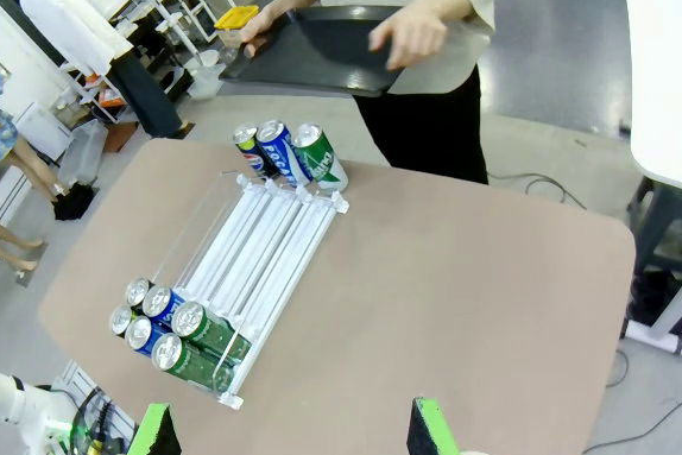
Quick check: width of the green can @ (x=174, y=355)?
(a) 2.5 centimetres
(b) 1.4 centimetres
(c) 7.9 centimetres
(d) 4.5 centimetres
d
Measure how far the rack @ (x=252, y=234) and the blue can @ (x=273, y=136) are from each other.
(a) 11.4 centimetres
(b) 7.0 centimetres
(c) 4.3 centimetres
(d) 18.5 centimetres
d
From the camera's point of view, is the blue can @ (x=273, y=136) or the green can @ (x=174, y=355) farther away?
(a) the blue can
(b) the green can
a
